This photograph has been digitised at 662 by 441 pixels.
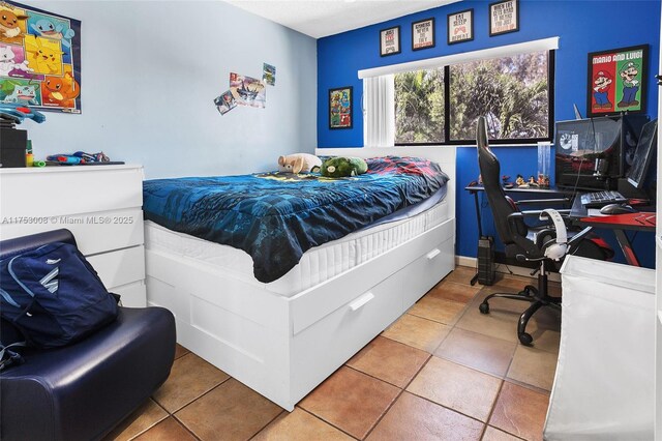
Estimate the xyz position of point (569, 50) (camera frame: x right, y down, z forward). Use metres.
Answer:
(1.88, -1.34, 3.02)

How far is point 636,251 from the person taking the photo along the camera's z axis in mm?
2883

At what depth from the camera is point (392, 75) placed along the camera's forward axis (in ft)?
13.3

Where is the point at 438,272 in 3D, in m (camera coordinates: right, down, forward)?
(0.89, 0.44, 3.19)

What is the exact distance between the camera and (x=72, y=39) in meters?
2.54

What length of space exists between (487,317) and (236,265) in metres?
1.73

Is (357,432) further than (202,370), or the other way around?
(202,370)

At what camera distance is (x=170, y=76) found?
314 centimetres

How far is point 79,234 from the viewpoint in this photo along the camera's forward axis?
201 cm

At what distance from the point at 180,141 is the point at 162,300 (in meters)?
1.55

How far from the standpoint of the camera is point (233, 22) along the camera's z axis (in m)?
3.60

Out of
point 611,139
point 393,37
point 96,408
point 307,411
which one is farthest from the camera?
point 393,37

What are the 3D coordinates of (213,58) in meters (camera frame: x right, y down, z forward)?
(-1.06, -1.47, 3.47)

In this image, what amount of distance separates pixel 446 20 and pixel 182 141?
265 centimetres

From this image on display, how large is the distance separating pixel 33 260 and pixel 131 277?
0.79m

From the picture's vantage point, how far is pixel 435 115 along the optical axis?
12.7ft

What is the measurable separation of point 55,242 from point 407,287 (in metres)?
2.01

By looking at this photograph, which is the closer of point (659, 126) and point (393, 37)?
point (659, 126)

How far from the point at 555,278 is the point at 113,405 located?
3260mm

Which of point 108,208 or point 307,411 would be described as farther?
point 108,208

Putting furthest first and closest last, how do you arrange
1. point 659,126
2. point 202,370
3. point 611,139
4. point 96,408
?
point 611,139 → point 202,370 → point 96,408 → point 659,126

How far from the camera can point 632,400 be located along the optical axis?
1.22 metres

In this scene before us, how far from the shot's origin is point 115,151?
2822mm
